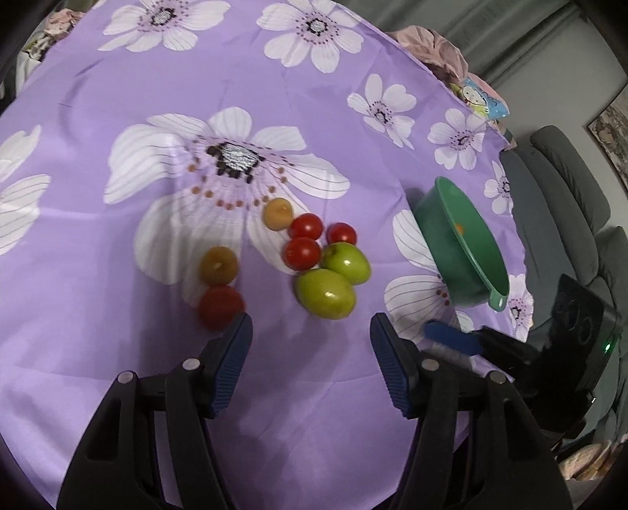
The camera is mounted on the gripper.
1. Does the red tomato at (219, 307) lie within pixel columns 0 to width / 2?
yes
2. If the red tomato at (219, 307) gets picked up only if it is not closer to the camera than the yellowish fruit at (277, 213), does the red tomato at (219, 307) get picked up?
no
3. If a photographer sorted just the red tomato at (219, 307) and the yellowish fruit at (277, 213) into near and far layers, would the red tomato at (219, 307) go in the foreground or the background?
the foreground
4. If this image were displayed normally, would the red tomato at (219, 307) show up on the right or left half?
left
